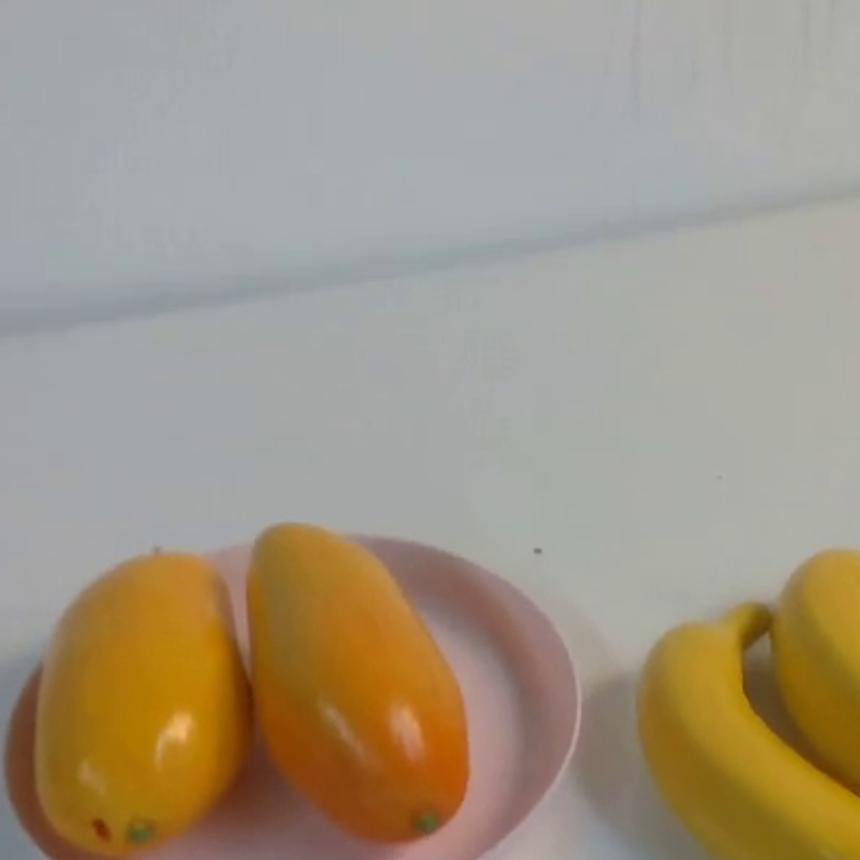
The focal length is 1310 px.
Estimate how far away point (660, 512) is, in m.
0.54
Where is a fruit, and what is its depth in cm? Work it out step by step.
Pixel: (142, 719)
Endpoints: (38, 704), (249, 704)
Apparent size = 249 - 38 = 211 px
Physical size: about 6.0 cm
Distance = focal length * physical size / apparent size = 1310 * 6.0 / 211 = 37.3 cm
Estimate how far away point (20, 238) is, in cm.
65.8
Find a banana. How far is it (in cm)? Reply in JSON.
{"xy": [752, 800], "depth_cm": 37.1}
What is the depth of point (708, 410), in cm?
60.3
